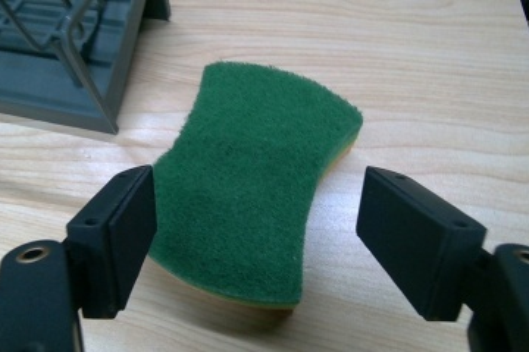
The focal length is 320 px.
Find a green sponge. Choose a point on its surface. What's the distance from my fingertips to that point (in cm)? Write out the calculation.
Where the fingertips would meet: pixel (255, 194), depth ~ 11.2 cm
Green sponge: pixel (271, 126), depth ~ 13.2 cm
Forward = object depth - fingertip depth = 13.2 - 11.2 = 2.0 cm
Right of the fingertips ~ 0.8 cm
Down from the fingertips ~ -2.7 cm
Straight-line distance = sqrt(forward**2 + right**2 + down**2) = sqrt(2.0**2 + 0.8**2 + (-2.7)**2) = 3.5 cm
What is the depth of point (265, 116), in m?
0.134
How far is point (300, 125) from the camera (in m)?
0.132
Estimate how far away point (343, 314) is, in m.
0.125
